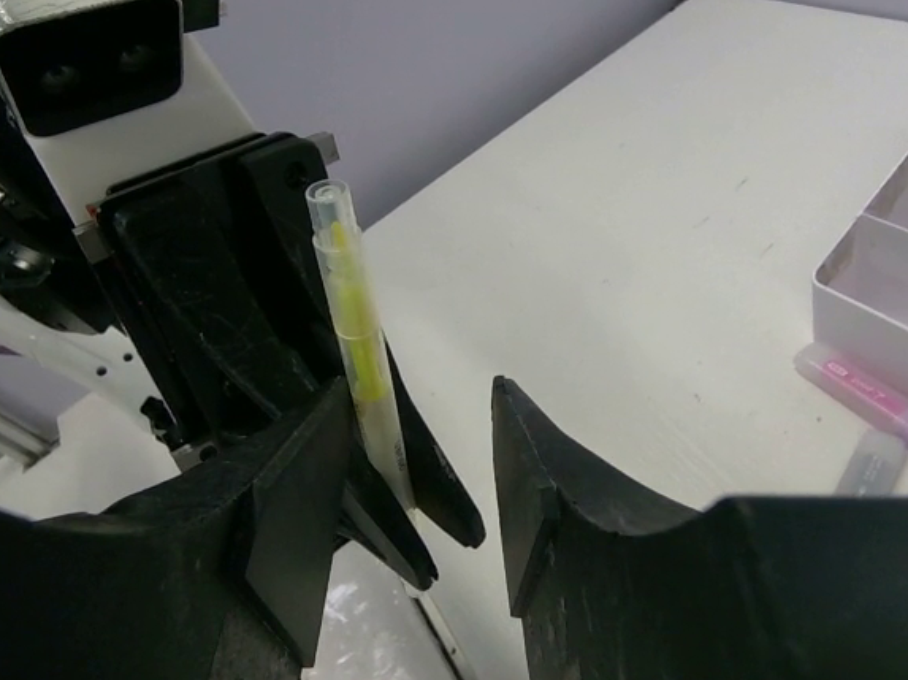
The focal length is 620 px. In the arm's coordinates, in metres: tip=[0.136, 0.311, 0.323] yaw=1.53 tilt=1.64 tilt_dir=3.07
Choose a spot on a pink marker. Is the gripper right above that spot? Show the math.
Pink marker: pixel (873, 397)
Where the gripper would land: (418, 392)
Gap right in the image ≈ 0.176 m
Gap up in the image ≈ 0.147 m
Image right, in the arm's axes = (cos(yaw), sin(yaw)) = (cos(1.53), sin(1.53)) = (0.041, 0.999)
Image up, in the arm's axes = (-sin(yaw), cos(yaw)) = (-0.999, 0.041)
Move = gap right × image right + gap up × image up = 0.176 × (0.041, 0.999) + 0.147 × (-0.999, 0.041) = (-0.140, 0.182) m
New position = tip + move = (0.136, 0.311) + (-0.140, 0.182) = (-0.004, 0.493) m
Length of the move = √((-0.140)² + 0.182²) = 0.230 m
Lined up (within 0.02 m)? 0.230 ≥ 0.02, so no
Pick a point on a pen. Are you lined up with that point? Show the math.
Pen: pixel (354, 333)
Where the gripper would land: (418, 392)
Gap right in the image ≈ -0.004 m
Gap up in the image ≈ 0.000 m
Image right, in the arm's axes = (cos(yaw), sin(yaw)) = (cos(1.53), sin(1.53)) = (0.041, 0.999)
Image up, in the arm's axes = (-sin(yaw), cos(yaw)) = (-0.999, 0.041)
Move = gap right × image right + gap up × image up = -0.004 × (0.041, 0.999) + 0.000 × (-0.999, 0.041) = (0.000, -0.004) m
New position = tip + move = (0.136, 0.311) + (0.000, -0.004) = (0.136, 0.307) m
Length of the move = √(0.000² + (-0.004)²) = 0.004 m
Lined up (within 0.02 m)? 0.004 < 0.02, so yes
